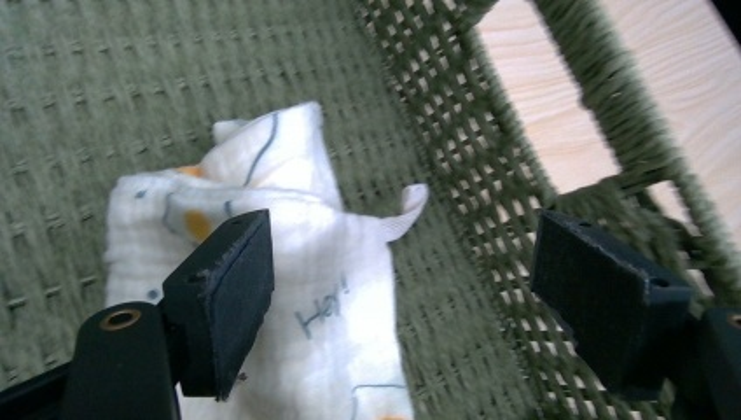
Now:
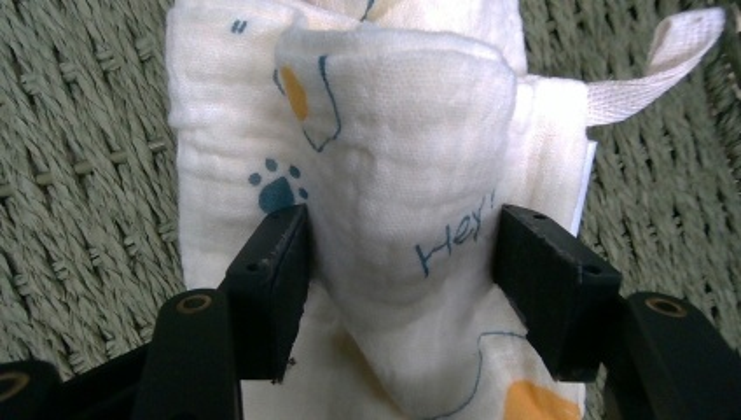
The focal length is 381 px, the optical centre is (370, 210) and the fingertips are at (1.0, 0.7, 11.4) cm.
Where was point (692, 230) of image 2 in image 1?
[460, 308]
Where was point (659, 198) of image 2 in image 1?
[438, 291]
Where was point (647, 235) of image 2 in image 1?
[436, 314]
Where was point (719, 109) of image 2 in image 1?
[458, 237]
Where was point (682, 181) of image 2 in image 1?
[448, 279]
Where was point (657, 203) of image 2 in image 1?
[438, 294]
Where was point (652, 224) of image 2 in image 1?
[438, 308]
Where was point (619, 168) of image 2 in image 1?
[412, 274]
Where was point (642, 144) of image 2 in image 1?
[422, 259]
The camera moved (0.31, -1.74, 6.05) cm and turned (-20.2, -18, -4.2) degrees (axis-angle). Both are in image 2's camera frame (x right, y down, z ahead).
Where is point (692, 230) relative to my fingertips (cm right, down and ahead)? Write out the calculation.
Match in image 1: (460, 308)
Lens distortion: small
With the camera's turn undone = (460, 308) rotated by (20.2, 18, 4.2) degrees = (593, 186)
Disparity in x = 593 − 692 = -99 px
Pixels from centre = 593 − 370 = 223 px
Depth = (focal length × move right − pixels from centre × move ahead) / disparity = (381 × 0.31 − 223 × 6.05) / (-99) = (118.11 − 1349.15) / (-99) = -1231.04 / (-99) = 12.4 cm
Right of the camera = (x − centre x) × depth / focal length = (692 − 370) × 12.4 / 381 = 10.5 cm
Down from the camera = (y − centre y) × depth / focal length = (230 − 210) × 12.4 / 381 = 0.7 cm
Offset = (right, down, depth) − fingertips = (10.5, 0.7, 12.4) − (1.0, 0.7, 11.4) = (9.5, 0.0, 1.0) cm
Between the fingers? no
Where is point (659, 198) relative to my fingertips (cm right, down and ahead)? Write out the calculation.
Match in image 1: (438, 291)
Lens distortion: small
With the camera's turn undone = (438, 291) rotated by (20.2, 18, 4.2) degrees = (571, 166)
Disparity in x = 571 − 659 = -88 px
Pixels from centre = 571 − 370 = 201 px
Depth = (focal length × move right − pixels from centre × move ahead) / disparity = (381 × 0.31 − 201 × 6.05) / (-88) = (118.11 − 1216.05) / (-88) = -1097.94 / (-88) = 12.5 cm
Right of the camera = (x − centre x) × depth / focal length = (659 − 370) × 12.5 / 381 = 9.5 cm
Down from the camera = (y − centre y) × depth / focal length = (198 − 210) × 12.5 / 381 = -0.4 cm
Offset = (right, down, depth) − fingertips = (9.5, -0.4, 12.5) − (1.0, 0.7, 11.4) = (8.5, -1.1, 1.1) cm
Between the fingers? no
